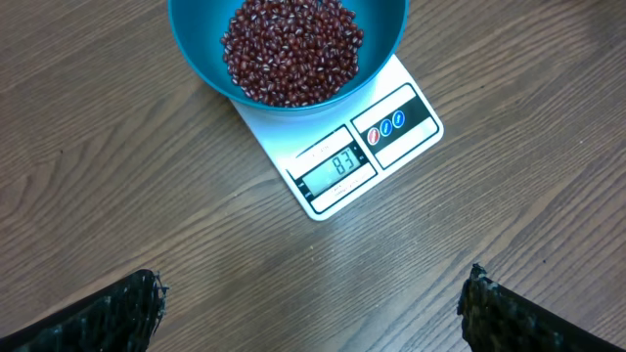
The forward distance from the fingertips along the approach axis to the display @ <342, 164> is 19.5 centimeters.
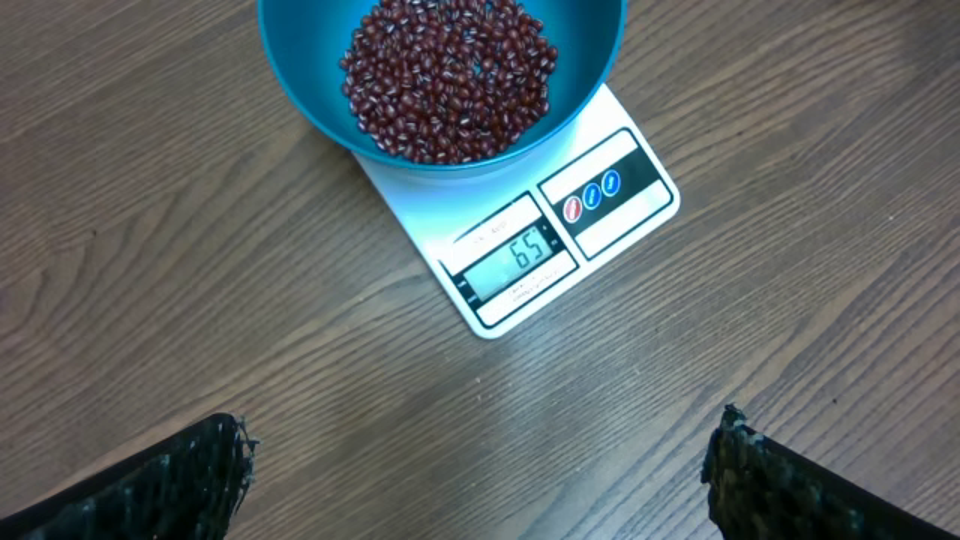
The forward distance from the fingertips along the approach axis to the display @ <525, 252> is 19.5 centimeters.
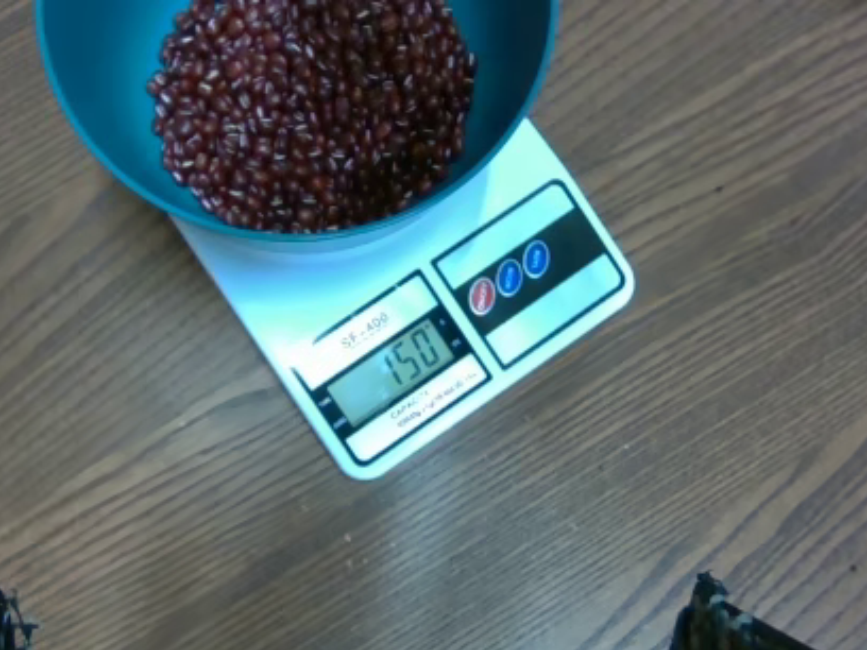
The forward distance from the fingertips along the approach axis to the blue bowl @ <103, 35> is 20.8 centimeters.
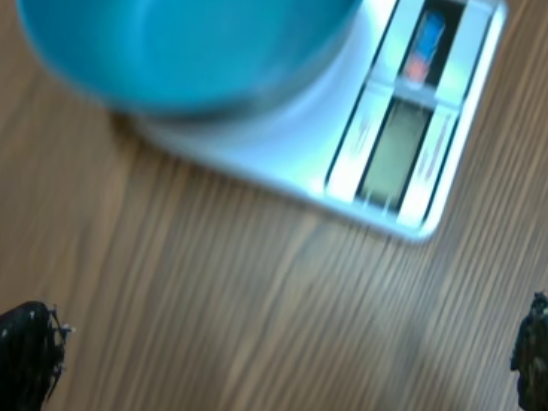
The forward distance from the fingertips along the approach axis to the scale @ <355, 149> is 16.3 centimeters.
